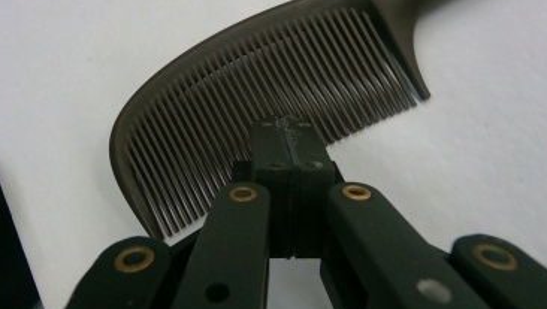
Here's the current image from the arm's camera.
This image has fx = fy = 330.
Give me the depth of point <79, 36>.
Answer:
0.135 meters
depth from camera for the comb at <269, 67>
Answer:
0.101 meters
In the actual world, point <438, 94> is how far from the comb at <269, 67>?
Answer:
0.055 meters
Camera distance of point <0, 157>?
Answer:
0.128 meters
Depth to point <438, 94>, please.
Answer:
0.107 meters
